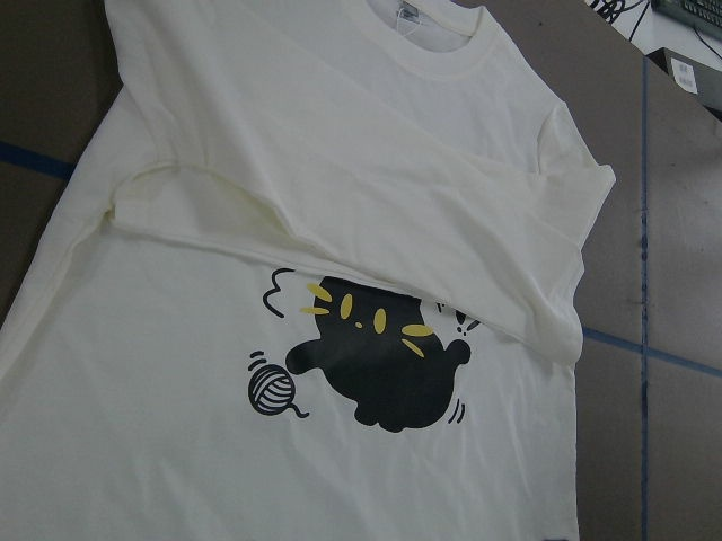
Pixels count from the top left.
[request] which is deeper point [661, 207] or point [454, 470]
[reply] point [661, 207]
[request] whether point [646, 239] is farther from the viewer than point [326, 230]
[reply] yes
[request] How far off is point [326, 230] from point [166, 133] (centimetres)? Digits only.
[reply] 12.2
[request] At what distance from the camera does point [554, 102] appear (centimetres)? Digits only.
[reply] 56.9
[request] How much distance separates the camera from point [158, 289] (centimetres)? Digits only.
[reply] 30.3
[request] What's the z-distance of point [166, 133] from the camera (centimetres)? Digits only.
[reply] 31.7
